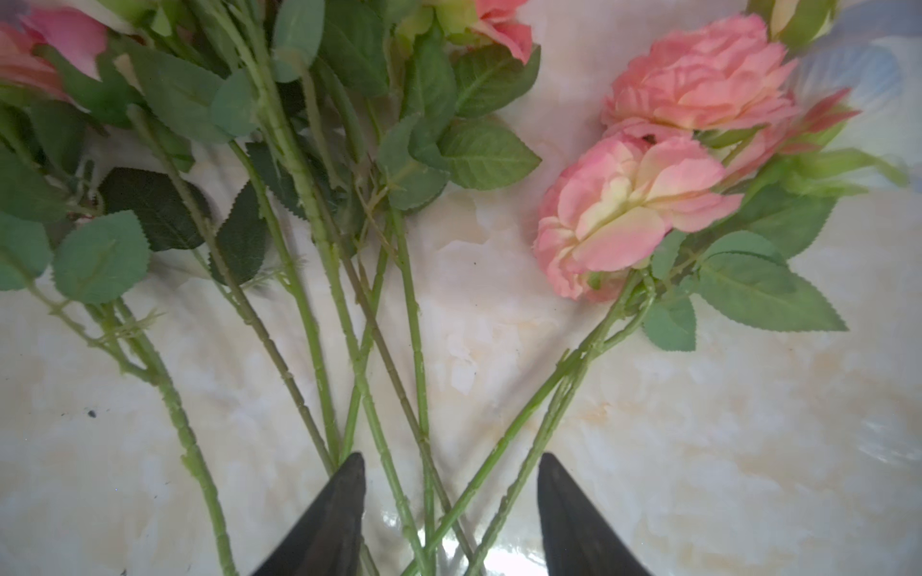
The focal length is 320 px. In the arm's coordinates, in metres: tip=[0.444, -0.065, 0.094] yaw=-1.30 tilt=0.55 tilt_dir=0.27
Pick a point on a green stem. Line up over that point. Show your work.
Green stem: pixel (299, 293)
Where the gripper would land: (446, 401)
Error right in the picture ≈ -0.079 m
Error up in the picture ≈ 0.055 m
Picture right, in the arm's axes = (cos(yaw), sin(yaw)) = (cos(-1.30), sin(-1.30)) = (0.267, -0.964)
Picture up, in the arm's axes = (-sin(yaw), cos(yaw)) = (0.964, 0.267)
Move = error right · picture right + error up · picture up = -0.079 · (0.267, -0.964) + 0.055 · (0.964, 0.267) = (0.032, 0.091) m
Goal = tip + move = (0.444, -0.065) + (0.032, 0.091) = (0.476, 0.026) m
Distance to move = √(0.032² + 0.091²) = 0.096 m
Already lined up (within 0.02 m)? 0.096 ≥ 0.02, so no
